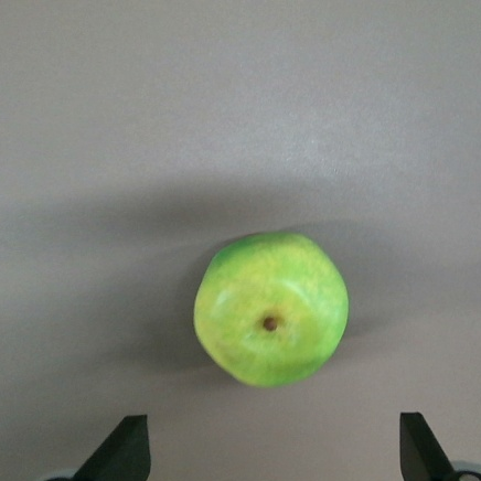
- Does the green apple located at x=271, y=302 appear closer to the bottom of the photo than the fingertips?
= no
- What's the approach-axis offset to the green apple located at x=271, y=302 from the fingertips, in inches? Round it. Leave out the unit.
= 2
